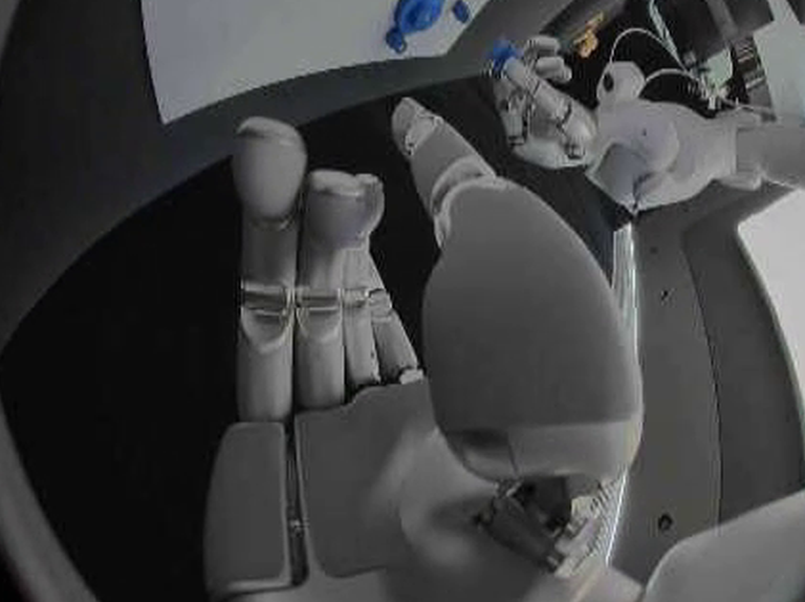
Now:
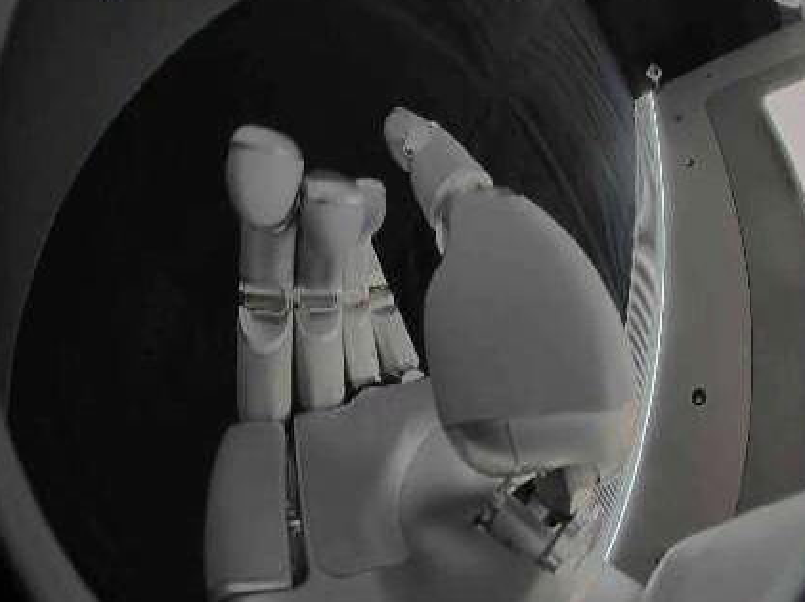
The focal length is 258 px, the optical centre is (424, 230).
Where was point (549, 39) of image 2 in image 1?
[535, 177]
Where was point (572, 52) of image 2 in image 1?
[556, 190]
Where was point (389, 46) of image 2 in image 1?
[386, 173]
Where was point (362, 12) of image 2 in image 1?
[368, 134]
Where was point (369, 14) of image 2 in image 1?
[374, 137]
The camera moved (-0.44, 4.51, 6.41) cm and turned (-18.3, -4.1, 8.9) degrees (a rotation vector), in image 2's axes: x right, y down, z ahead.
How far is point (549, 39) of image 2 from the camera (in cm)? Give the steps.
In image 1: (535, 177)
Lens distortion: too large to triangulate
Estimated depth ≈ 112.7 cm
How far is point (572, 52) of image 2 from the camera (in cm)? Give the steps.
In image 1: (556, 190)
Lens distortion: too large to triangulate
Estimated depth ≈ 124.9 cm
